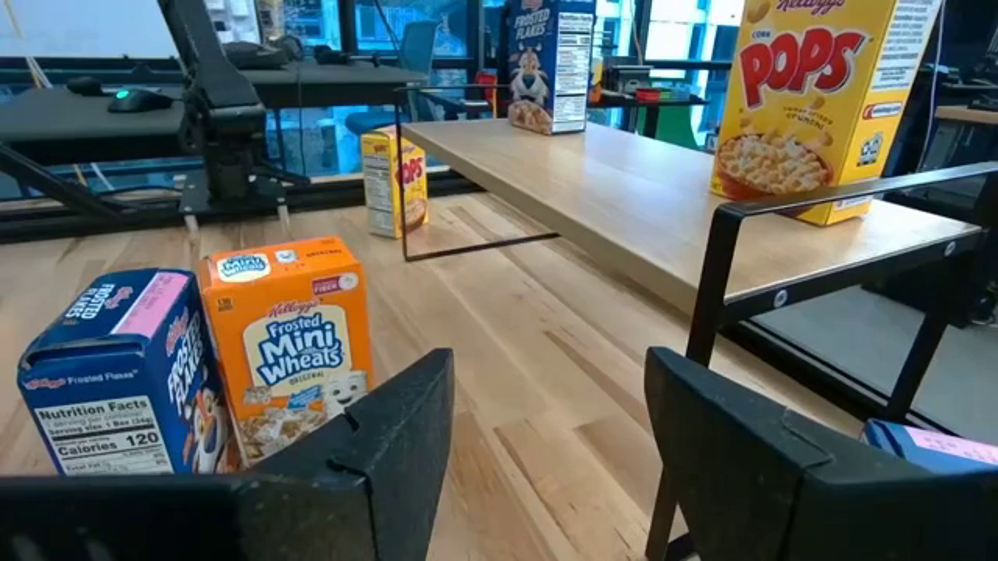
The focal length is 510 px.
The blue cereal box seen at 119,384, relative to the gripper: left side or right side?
left
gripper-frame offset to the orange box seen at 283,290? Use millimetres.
left: 121, down: 34, forward: 133
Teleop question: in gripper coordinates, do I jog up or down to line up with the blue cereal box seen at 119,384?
down
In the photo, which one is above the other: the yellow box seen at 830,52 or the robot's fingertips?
The yellow box seen at 830,52.
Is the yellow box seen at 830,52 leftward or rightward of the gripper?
right
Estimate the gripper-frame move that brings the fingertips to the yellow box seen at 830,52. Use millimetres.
right: 138, up: 74, forward: 158
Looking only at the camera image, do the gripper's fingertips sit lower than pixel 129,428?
No.
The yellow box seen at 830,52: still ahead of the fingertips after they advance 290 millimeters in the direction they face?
No.
